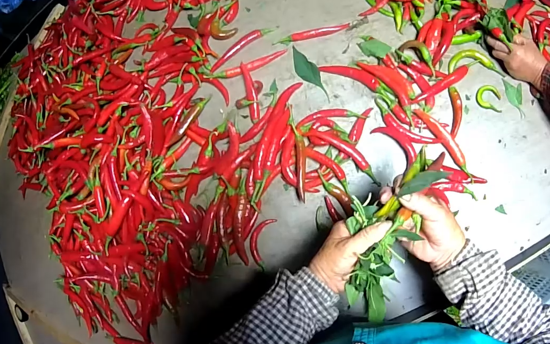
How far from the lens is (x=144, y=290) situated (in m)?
0.623

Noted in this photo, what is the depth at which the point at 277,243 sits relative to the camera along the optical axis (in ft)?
1.950

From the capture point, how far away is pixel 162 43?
69.0cm

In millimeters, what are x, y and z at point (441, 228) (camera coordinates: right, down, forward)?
(194, 68, 346)

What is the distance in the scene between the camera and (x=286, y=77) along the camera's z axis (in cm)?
62.1

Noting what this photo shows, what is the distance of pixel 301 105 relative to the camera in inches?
23.91

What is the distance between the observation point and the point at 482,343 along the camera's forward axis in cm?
23.0

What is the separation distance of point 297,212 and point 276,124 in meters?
0.162

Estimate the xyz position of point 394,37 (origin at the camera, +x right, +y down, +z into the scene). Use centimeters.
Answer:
(22.4, -26.3, 56.7)

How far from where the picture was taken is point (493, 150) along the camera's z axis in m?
0.506

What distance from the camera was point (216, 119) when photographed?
0.638 m

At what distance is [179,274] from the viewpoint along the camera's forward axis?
61.0 centimetres

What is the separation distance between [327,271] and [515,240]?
389 mm

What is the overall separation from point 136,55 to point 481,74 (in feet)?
2.528

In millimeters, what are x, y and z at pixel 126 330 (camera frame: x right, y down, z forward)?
(-357, 353, 636)

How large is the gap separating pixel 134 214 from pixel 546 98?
2.696 ft

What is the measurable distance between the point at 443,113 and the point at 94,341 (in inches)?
37.64

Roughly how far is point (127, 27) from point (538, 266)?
165.9cm
